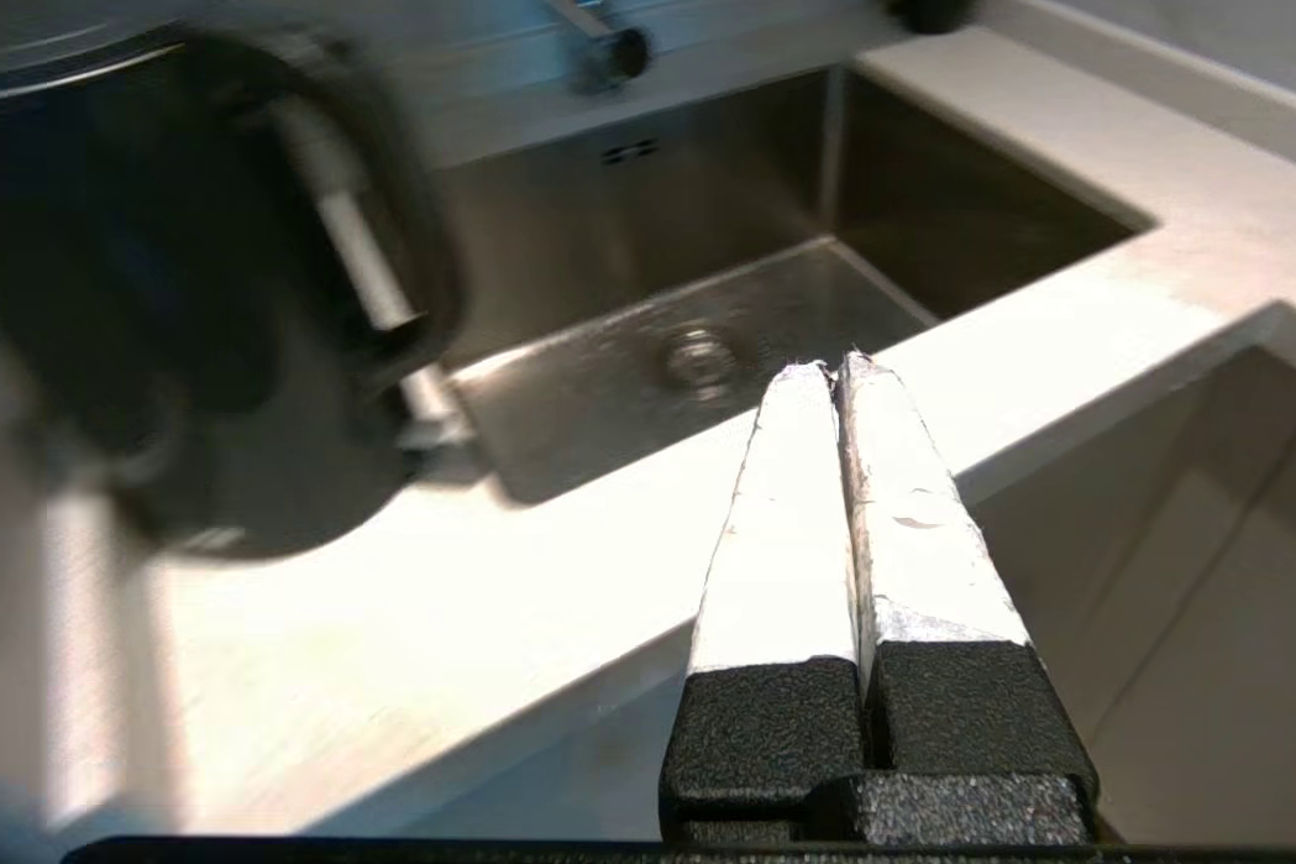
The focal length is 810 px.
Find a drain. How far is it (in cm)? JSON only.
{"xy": [701, 365], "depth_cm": 80.0}
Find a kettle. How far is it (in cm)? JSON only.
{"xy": [162, 291], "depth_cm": 27.5}
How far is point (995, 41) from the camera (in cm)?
81.8
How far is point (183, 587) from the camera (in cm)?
36.4
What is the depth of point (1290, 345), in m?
0.535
